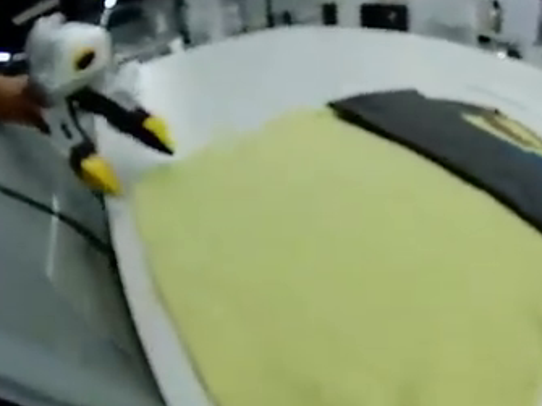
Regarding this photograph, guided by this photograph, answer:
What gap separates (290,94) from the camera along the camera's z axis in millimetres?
500

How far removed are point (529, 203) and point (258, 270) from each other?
0.681ft

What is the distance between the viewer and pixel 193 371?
146 millimetres

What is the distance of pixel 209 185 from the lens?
0.292 meters

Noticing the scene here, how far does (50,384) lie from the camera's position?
105 mm

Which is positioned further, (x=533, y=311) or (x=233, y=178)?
(x=233, y=178)

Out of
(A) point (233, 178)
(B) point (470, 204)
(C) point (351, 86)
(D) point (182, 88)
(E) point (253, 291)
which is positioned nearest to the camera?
(E) point (253, 291)

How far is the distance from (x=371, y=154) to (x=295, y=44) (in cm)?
90.2

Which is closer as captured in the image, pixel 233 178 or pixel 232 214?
pixel 232 214

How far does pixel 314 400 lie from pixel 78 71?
334 mm

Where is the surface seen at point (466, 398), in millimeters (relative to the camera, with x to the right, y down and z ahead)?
(82, 79, 107)

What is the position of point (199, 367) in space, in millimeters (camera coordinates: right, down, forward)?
(-36, 76, 146)

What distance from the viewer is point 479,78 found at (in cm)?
57.4

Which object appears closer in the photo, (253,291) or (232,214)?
(253,291)

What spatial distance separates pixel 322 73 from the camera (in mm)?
612

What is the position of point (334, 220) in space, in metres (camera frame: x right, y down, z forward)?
(0.042, 0.012, 0.222)

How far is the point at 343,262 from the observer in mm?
188

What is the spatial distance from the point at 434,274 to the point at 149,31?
6.179 meters

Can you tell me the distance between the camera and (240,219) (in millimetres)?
241

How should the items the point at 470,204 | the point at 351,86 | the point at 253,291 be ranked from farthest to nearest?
the point at 351,86 → the point at 470,204 → the point at 253,291

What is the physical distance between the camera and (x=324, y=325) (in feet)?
0.506

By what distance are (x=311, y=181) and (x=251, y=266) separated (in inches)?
3.85

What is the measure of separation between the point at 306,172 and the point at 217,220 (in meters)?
0.086
